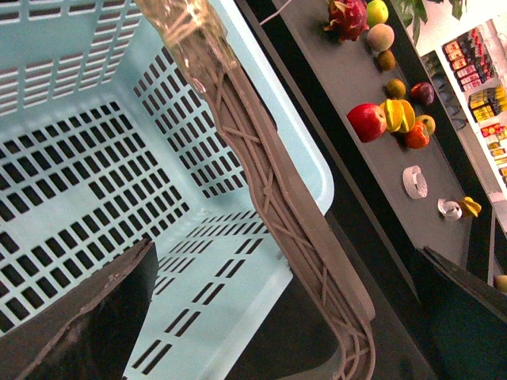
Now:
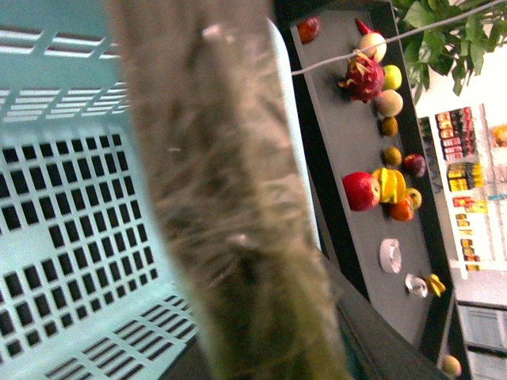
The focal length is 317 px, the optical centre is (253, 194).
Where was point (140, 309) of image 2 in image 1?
[184, 233]
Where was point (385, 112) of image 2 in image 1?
[378, 46]
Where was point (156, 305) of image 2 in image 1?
[196, 228]
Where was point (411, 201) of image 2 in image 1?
[424, 126]
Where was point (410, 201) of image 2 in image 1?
[423, 127]
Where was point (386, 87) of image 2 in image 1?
[374, 22]
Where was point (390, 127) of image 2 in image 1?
[387, 60]
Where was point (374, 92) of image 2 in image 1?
[360, 26]
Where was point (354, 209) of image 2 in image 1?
[365, 141]
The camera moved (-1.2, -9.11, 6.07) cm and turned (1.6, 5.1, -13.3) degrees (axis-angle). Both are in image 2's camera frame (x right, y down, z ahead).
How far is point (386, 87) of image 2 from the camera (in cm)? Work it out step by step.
Match in image 1: (374, 22)
Lens distortion: small
With the camera's turn undone = (374, 22) rotated by (-1.6, -5.1, 13.3) degrees = (375, 66)
Parallax in y = 66 - 87 = -21 px
Pixels from centre = 66 - 194 = -128 px
Depth = (focal length · move down - pixels from centre · move ahead) / parallax = (317 · (-9.11) - (-128) · 6.07) / (-21) = (-2887.87 - (-776.96)) / (-21) = -2110.91 / (-21) = 100.5 cm
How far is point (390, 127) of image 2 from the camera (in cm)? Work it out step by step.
Match in image 1: (387, 60)
Lens distortion: small
With the camera's turn undone = (387, 60) rotated by (-1.6, -5.1, 13.3) degrees = (379, 104)
Parallax in y = 104 - 127 = -23 px
Pixels from centre = 104 - 194 = -90 px
Depth = (focal length · move down - pixels from centre · move ahead) / parallax = (317 · (-9.11) - (-90) · 6.07) / (-23) = (-2887.87 - (-546.3)) / (-23) = -2341.57 / (-23) = 101.8 cm
